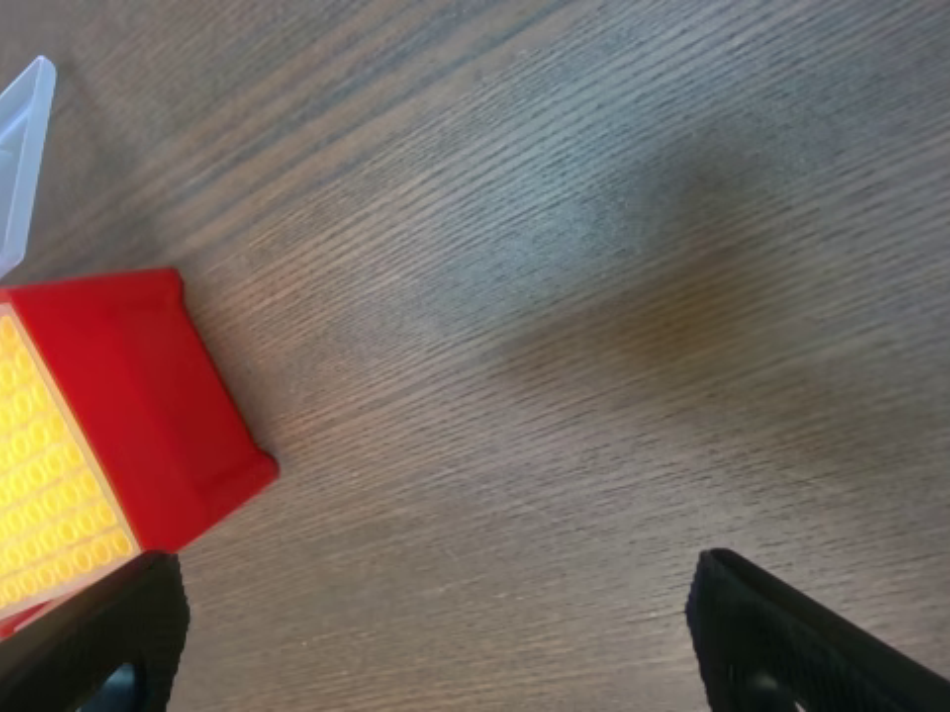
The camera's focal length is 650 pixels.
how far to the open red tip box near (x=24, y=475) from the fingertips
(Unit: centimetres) 14.6 centimetres.
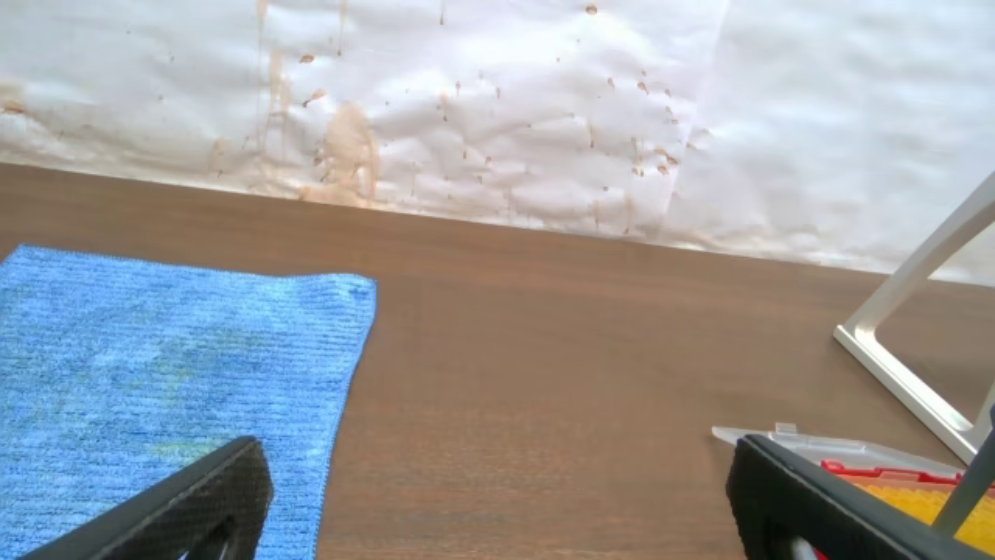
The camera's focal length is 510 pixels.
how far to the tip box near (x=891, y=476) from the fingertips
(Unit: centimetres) 36.7 centimetres.
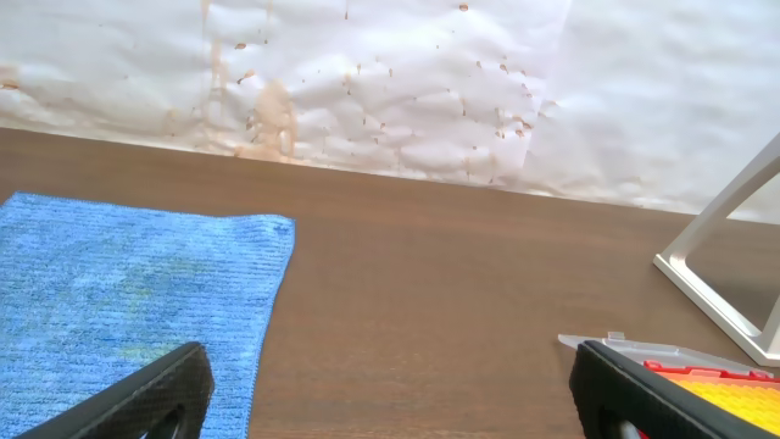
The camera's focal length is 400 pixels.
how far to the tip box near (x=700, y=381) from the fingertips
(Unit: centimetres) 28.2 centimetres.
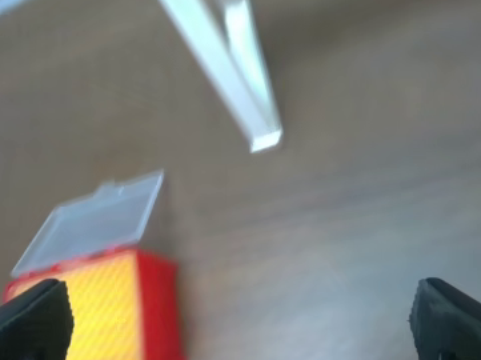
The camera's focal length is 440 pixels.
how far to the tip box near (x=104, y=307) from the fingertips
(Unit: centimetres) 24.0 centimetres.
